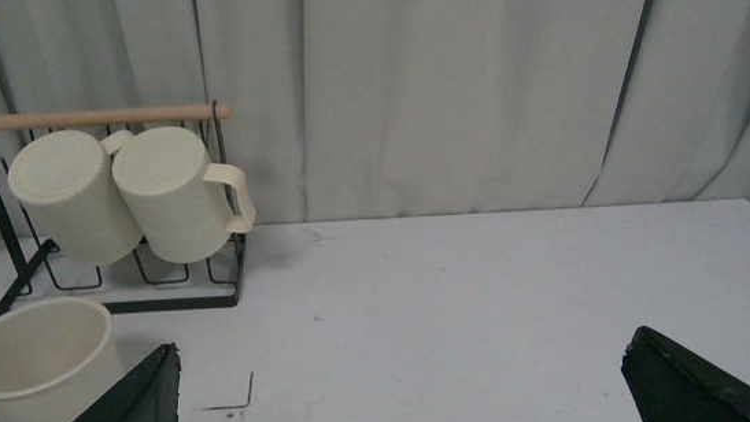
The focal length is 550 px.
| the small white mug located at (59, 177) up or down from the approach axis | down |
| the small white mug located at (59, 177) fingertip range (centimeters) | 38 |
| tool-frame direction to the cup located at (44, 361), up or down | down |
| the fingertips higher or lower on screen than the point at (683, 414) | higher |
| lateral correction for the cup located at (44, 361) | left |
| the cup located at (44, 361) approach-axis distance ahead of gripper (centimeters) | 21 |
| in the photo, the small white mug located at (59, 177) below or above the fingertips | above |
